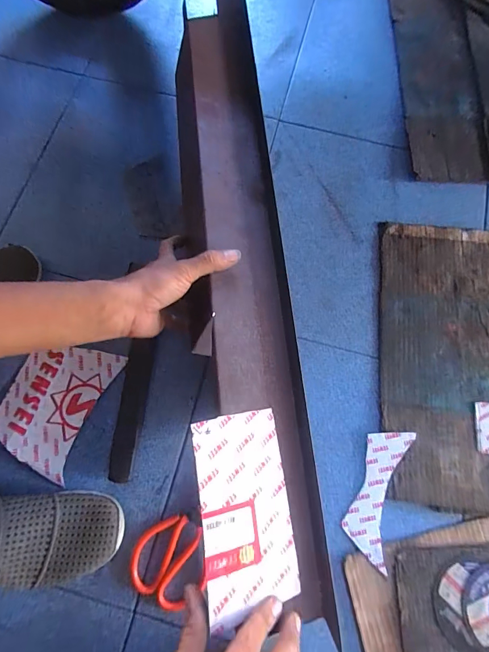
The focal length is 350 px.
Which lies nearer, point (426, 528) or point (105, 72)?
point (426, 528)

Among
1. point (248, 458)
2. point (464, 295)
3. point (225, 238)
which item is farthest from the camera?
point (464, 295)

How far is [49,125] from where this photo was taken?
0.668 meters

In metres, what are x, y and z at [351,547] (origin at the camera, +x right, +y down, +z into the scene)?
(0.143, 0.293, 0.487)

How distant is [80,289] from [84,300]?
0.033 feet

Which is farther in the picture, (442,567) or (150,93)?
(150,93)

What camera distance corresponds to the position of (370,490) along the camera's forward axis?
0.501 m

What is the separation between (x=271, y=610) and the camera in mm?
306

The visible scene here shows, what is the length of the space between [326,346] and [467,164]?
1.380 feet

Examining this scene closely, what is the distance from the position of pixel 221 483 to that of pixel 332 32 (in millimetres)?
883

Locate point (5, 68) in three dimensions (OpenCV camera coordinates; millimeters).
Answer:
(-487, -528, 686)

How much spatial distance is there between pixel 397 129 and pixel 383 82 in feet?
0.384

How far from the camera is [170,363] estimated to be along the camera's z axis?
1.762 ft

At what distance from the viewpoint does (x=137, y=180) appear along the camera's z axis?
635mm

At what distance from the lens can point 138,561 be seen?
486 mm

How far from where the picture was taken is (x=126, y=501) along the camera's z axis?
1.646ft

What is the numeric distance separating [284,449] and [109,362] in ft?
1.024

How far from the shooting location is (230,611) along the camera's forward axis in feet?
0.990

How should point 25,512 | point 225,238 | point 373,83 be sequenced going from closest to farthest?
1. point 225,238
2. point 25,512
3. point 373,83

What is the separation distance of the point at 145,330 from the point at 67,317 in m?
0.072

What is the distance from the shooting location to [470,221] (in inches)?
22.82

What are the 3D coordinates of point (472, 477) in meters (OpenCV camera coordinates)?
(0.322, 0.212, 0.505)
